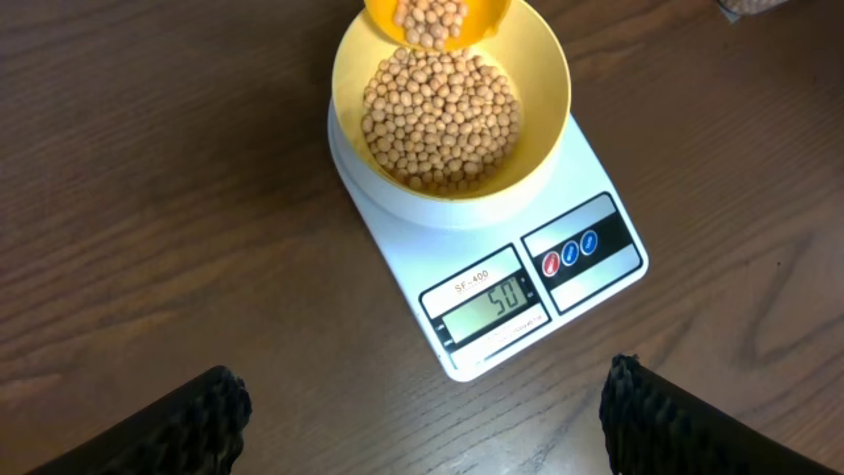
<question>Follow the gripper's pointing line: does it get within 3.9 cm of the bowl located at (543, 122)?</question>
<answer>No</answer>
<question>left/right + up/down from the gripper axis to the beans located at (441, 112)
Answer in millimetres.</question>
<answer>Right by 9 mm, up by 30 mm</answer>
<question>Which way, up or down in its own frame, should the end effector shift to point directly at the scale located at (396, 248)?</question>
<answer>Down</answer>
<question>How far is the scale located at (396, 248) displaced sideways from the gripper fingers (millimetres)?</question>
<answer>Left by 17 mm</answer>
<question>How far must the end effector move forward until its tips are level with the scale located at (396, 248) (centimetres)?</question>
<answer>15.8 cm</answer>
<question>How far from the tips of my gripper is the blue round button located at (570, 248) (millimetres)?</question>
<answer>199 mm</answer>
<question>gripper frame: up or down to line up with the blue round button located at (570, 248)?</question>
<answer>Down</answer>
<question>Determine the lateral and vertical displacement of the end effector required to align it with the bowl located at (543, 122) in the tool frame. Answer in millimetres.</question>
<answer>Right by 63 mm, up by 28 mm</answer>
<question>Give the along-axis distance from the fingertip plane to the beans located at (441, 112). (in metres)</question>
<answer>0.179 m</answer>
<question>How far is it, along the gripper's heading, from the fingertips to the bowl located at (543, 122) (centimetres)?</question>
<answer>16.0 cm</answer>
